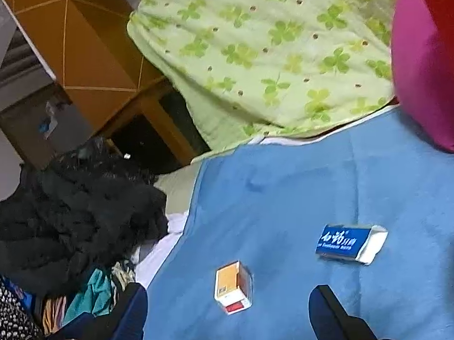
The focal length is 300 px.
Input: The orange box at (233, 286) width? No need to be exact.
Output: 6 cm
Input: Depth-wise, which is further back, the blue carton at (351, 243) or the orange box at (233, 286)?
Output: the orange box
